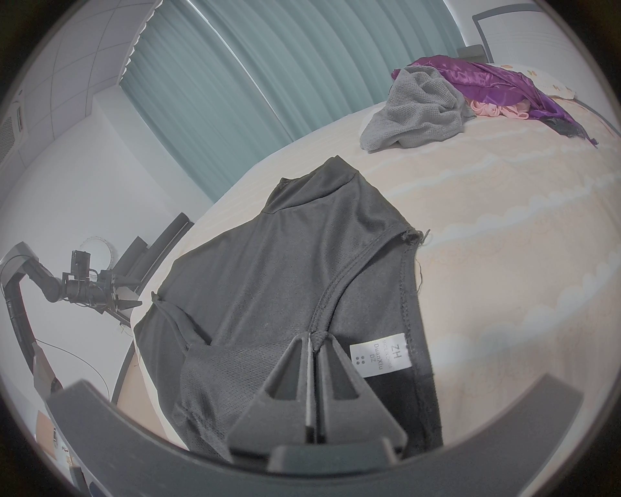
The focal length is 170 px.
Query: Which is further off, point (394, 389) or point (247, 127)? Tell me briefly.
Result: Checking point (394, 389) against point (247, 127), the farther from the camera turns out to be point (247, 127).
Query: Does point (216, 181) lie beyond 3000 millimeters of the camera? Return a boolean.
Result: false
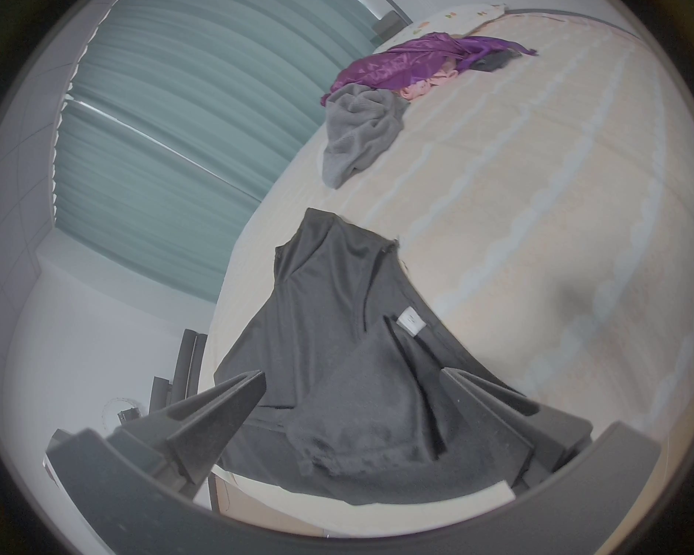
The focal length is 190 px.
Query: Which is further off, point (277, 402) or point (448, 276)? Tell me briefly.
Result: Checking point (277, 402) against point (448, 276), the farther from the camera turns out to be point (277, 402).
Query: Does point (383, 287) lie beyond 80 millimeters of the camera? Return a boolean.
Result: true
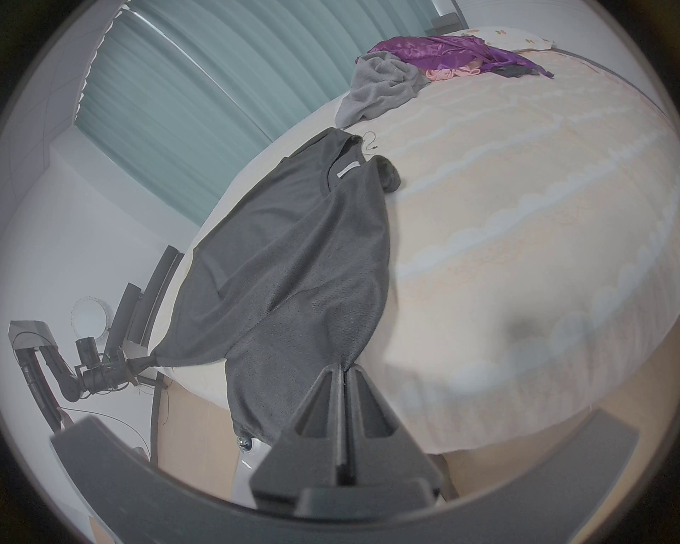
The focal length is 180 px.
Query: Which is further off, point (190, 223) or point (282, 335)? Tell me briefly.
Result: Checking point (190, 223) against point (282, 335), the farther from the camera turns out to be point (190, 223).
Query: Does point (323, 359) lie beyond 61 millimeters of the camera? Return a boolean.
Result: true
